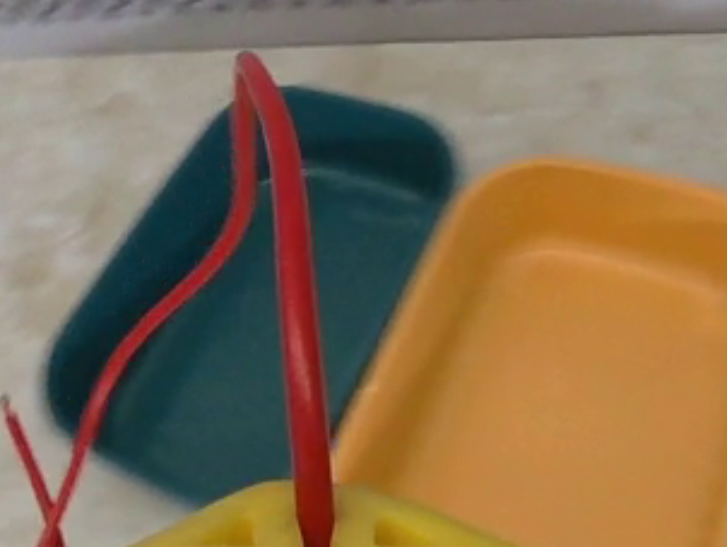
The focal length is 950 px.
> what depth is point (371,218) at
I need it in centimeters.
Point (371,218) sits about 57.6 cm away.
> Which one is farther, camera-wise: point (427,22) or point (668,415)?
Looks like point (427,22).
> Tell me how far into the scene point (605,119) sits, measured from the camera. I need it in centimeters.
Point (605,119) sits about 58.3 cm away.
